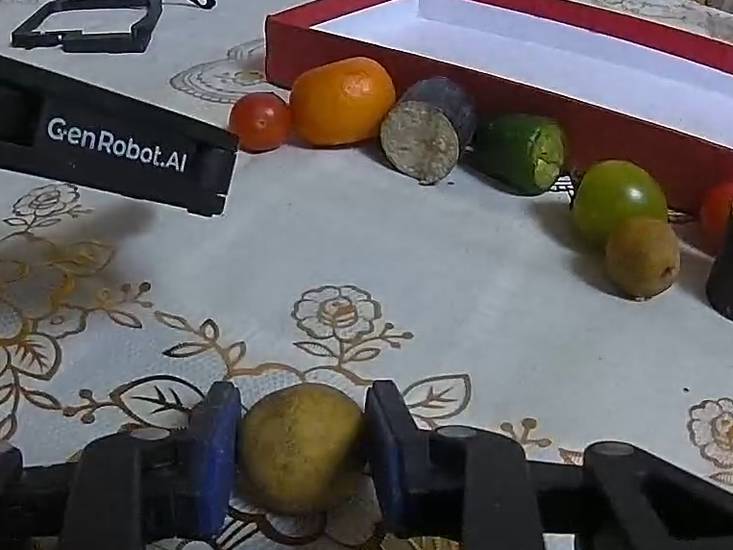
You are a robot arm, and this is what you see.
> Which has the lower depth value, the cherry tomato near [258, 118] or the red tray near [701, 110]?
Going with the cherry tomato.
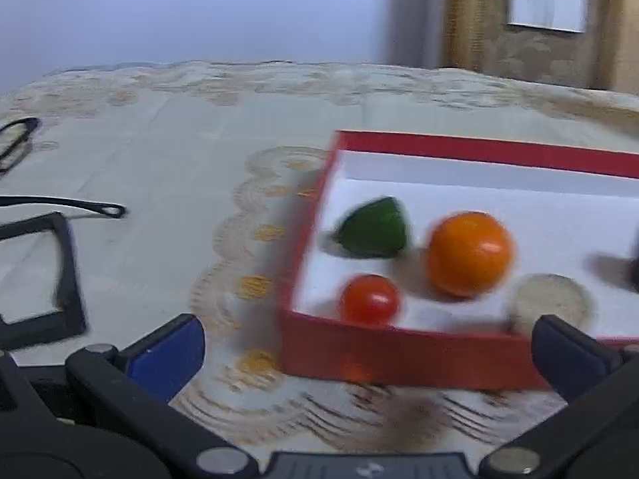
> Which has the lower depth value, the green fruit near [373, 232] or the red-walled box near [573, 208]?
Going with the green fruit.
